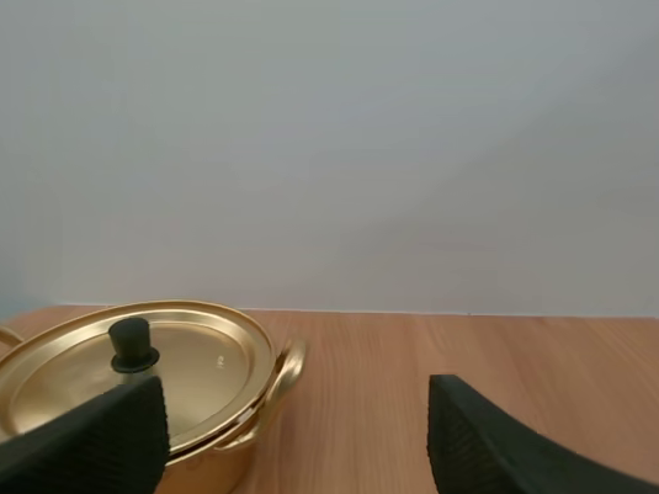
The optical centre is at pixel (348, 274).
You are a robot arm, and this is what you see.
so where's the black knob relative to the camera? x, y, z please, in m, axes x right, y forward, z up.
(-0.128, 0.281, -0.035)
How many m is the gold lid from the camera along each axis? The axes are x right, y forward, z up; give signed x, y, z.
(-0.083, 0.297, -0.056)
